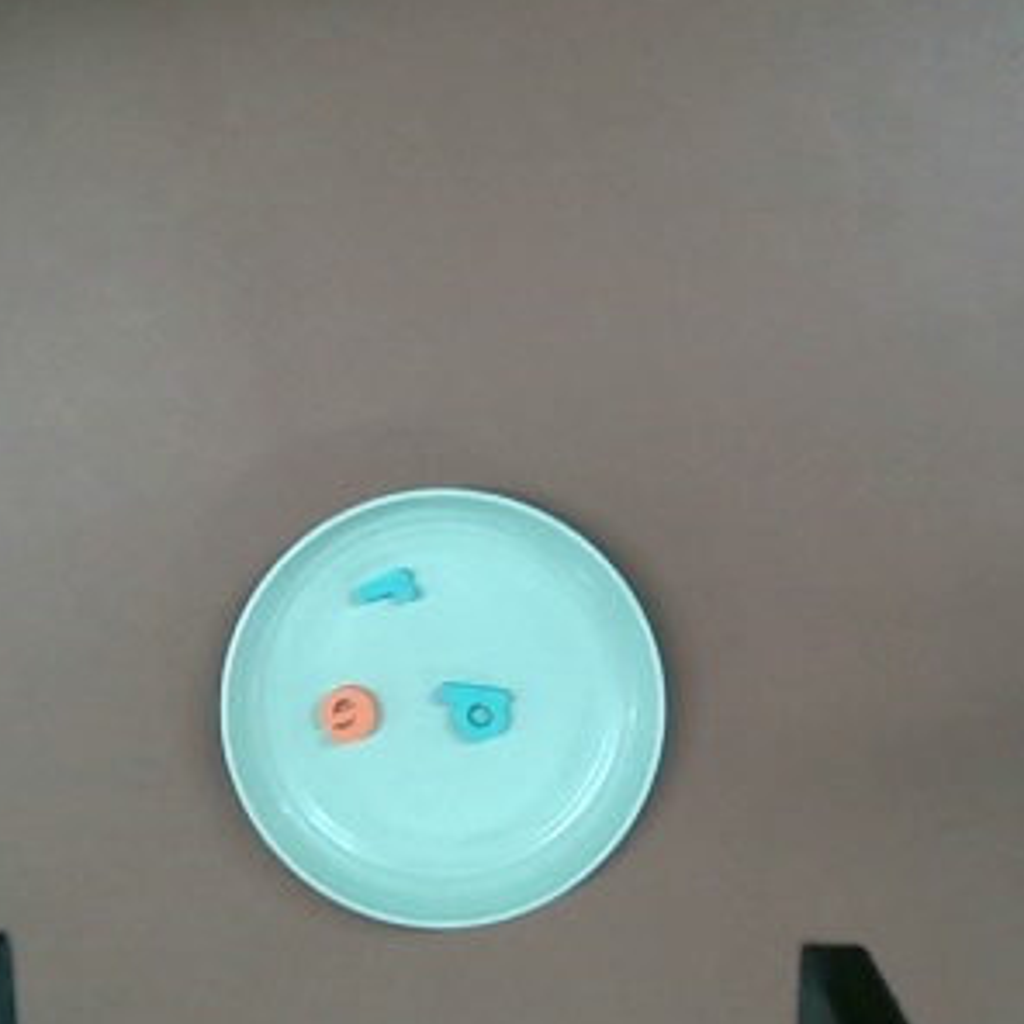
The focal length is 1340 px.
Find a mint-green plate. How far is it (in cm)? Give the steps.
Pixel: (503, 652)
Opposite edges: (223, 709), (662, 709)
Span in pixels = 662 - 223 = 439 px
Real span: about 19.8 cm
Distance from the camera = focal length * real span / span in pixels = 1340 * 19.8 / 439 = 60.4 cm
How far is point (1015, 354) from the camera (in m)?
0.62
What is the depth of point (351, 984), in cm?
63.0
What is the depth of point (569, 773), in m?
0.62
